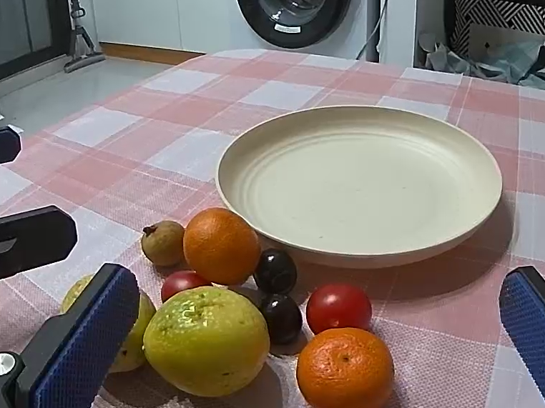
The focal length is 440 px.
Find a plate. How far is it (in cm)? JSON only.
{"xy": [344, 186], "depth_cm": 34.0}
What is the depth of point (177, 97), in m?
0.523
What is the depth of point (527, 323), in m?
0.090
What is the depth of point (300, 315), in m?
0.214
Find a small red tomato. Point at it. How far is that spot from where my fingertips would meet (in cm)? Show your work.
Where the fingertips would meet: pixel (322, 269), depth ≈ 12.9 cm
Small red tomato: pixel (336, 305), depth ≈ 20.2 cm
Forward = object depth − fingertip depth = 20.2 − 12.9 = 7.3 cm
Right of the fingertips ≈ 0.8 cm
Down from the fingertips ≈ 3.9 cm
Distance = √(forward² + right² + down²) = √(7.3² + 0.8² + 3.9²) = 8.3 cm
